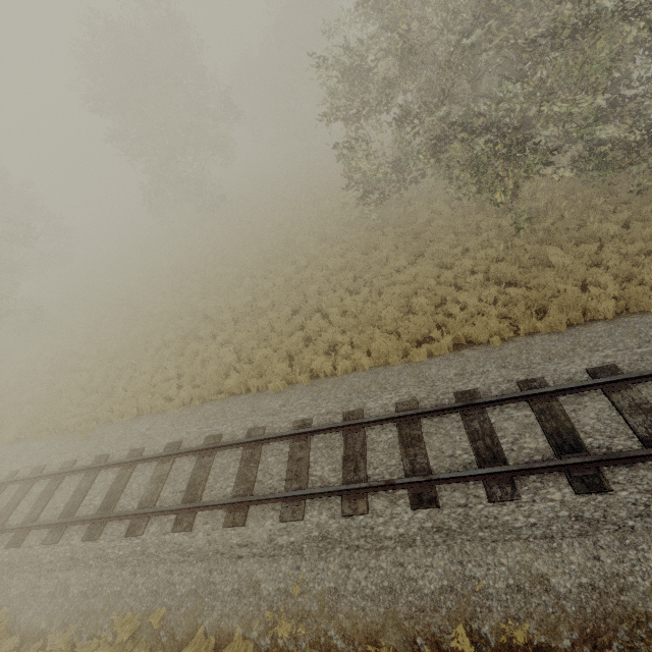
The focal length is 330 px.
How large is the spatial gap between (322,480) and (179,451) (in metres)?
4.41

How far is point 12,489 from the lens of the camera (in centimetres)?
1077

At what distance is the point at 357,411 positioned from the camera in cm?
834

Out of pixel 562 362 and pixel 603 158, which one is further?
pixel 603 158

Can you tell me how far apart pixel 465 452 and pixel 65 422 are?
14211 millimetres

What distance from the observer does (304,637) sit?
18.6 feet

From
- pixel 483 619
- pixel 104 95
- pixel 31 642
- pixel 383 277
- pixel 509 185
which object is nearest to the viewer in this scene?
pixel 483 619

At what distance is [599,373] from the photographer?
693 centimetres

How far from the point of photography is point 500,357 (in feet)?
27.3

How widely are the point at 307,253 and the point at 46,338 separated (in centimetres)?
1895

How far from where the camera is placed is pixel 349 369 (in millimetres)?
10109

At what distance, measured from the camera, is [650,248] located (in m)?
9.77

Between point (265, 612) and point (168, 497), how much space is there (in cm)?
399

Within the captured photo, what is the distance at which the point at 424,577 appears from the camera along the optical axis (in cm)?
555

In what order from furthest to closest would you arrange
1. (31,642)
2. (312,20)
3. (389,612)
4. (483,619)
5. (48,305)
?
(312,20) > (48,305) > (31,642) > (389,612) > (483,619)

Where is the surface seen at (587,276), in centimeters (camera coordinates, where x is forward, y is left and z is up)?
(976, -782, 148)

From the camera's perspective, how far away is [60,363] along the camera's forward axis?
17.6 metres

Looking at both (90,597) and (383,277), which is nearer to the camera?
(90,597)

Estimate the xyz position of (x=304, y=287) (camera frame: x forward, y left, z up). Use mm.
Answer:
(15188, 1020, 1780)

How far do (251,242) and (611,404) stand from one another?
20258mm

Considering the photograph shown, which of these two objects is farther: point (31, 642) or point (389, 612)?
point (31, 642)
